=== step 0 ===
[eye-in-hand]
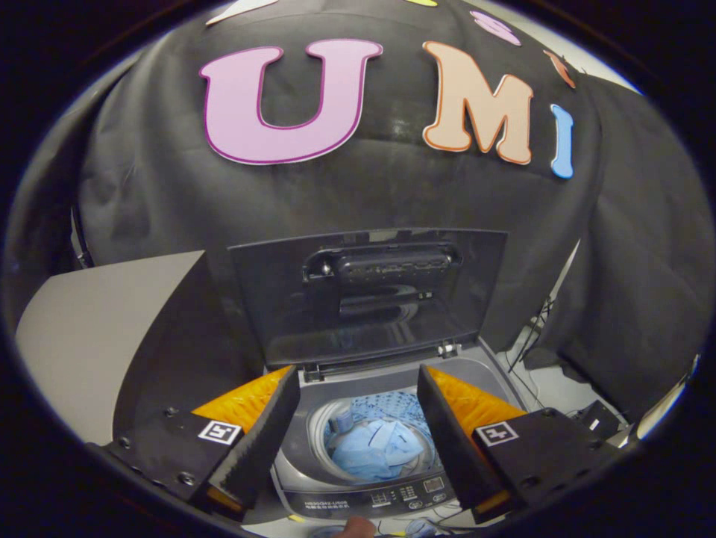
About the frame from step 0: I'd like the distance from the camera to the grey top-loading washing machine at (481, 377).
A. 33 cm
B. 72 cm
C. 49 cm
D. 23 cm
A.
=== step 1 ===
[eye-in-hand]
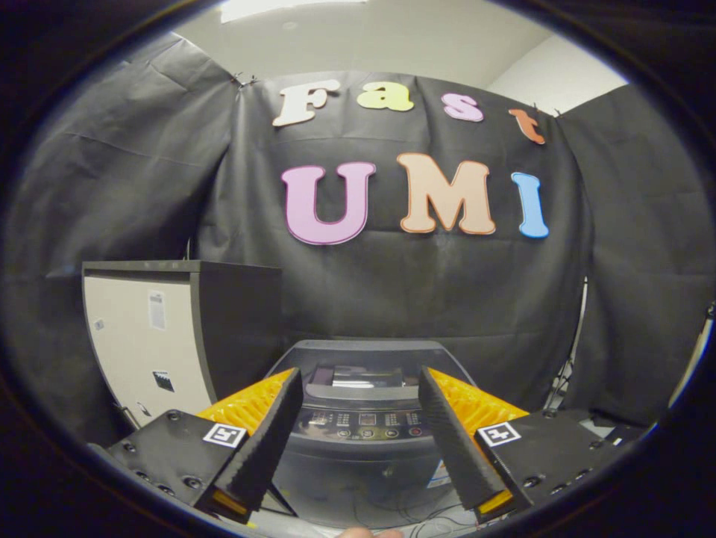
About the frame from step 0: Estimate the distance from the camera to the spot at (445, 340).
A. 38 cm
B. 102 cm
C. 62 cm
A.
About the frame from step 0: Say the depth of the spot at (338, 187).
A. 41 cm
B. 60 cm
A.
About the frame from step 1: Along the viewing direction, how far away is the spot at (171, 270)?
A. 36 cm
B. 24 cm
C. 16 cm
B.
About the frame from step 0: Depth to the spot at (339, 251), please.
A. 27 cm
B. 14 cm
A.
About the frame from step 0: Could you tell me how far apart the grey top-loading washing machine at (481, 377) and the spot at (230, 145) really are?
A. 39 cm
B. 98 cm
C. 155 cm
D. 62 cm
D.
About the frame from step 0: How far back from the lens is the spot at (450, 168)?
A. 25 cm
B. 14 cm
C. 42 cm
C.
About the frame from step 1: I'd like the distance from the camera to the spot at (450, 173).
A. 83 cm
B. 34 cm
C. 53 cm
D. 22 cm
C.
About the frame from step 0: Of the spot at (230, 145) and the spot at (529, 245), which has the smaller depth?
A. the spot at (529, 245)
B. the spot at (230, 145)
B.
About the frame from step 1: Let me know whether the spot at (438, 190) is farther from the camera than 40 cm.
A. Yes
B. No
A.
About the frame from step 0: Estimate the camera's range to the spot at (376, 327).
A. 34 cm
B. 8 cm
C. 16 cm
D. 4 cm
A.
